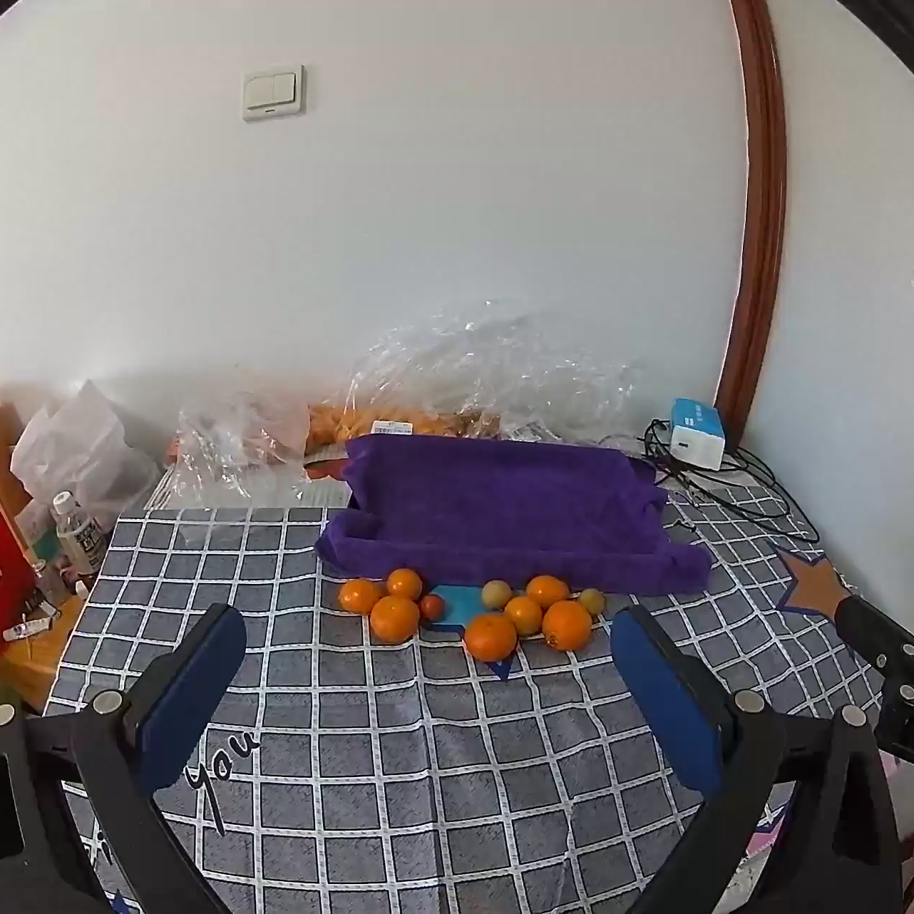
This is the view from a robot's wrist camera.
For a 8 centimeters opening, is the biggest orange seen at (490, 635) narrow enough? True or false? True.
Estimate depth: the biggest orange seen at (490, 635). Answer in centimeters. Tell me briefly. 32.2 centimeters from the camera.
